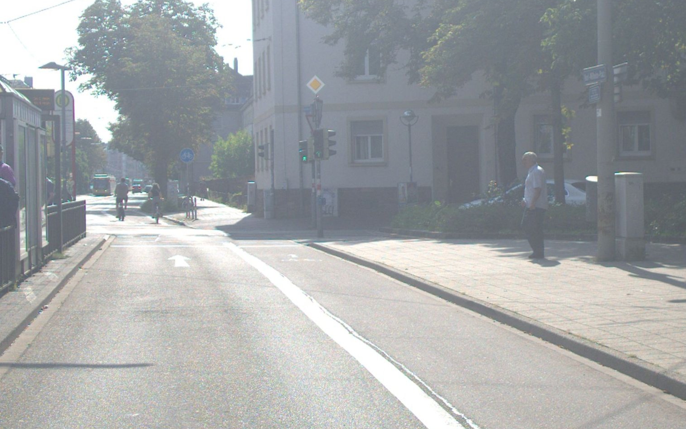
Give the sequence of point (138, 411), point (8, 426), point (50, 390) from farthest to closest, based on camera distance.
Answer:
point (50, 390), point (138, 411), point (8, 426)

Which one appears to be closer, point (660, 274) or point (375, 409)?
point (375, 409)

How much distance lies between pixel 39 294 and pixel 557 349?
25.1 ft

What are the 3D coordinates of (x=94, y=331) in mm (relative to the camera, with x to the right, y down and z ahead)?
(-2480, 1162, 15552)

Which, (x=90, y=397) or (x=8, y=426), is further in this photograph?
(x=90, y=397)

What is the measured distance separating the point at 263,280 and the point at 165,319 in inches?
244

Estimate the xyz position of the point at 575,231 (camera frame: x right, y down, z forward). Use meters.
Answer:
(4.60, 0.33, 30.74)

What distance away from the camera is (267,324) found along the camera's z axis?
16.3 meters

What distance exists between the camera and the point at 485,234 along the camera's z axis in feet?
108

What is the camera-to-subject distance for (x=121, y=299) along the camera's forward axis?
19422 millimetres

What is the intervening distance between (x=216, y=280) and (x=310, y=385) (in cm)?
1149

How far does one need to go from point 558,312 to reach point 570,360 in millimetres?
3086

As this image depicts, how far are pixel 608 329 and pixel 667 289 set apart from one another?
12.5 feet

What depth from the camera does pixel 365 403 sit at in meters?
10.7

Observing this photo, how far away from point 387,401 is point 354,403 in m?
0.26

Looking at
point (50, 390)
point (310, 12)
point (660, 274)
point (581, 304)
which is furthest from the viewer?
point (310, 12)

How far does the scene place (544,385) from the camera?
11589mm

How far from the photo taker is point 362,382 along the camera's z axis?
11764mm

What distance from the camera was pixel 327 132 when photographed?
52.0m

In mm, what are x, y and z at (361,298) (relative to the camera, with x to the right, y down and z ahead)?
(236, 1050, 19646)

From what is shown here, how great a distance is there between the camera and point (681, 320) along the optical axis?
15.0 meters

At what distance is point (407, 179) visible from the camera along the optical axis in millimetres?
56145

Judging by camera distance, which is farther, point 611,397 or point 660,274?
point 660,274
